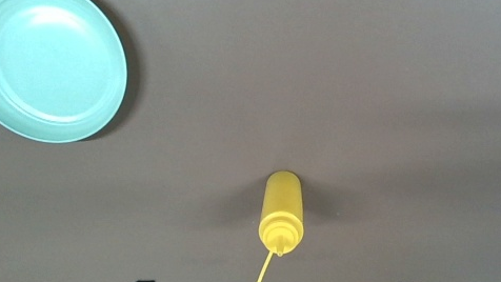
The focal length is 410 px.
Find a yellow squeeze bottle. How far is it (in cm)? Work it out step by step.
Pixel: (281, 226)
Endpoints: (259, 231), (302, 236)
Apparent span = √((302 - 259)² + (236 - 231)²) = 43 px
True span ≈ 4.6 cm
Distance from the camera = focal length · true span / apparent span = 410 · 4.6 / 43 = 43.9 cm
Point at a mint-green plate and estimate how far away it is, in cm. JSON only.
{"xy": [45, 53], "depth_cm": 50.2}
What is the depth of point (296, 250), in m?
0.598
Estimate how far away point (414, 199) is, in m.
0.576
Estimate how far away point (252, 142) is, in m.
0.547
